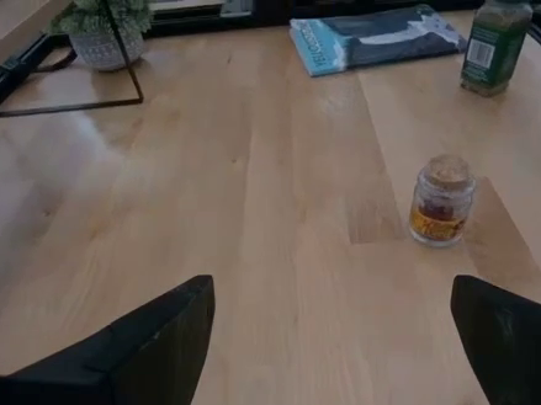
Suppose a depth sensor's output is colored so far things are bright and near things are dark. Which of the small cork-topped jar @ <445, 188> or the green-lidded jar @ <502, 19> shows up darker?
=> The small cork-topped jar.
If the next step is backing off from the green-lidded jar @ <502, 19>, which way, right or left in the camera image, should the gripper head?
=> Left.
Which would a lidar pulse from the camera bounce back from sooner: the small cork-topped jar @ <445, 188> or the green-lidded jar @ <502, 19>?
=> The small cork-topped jar.
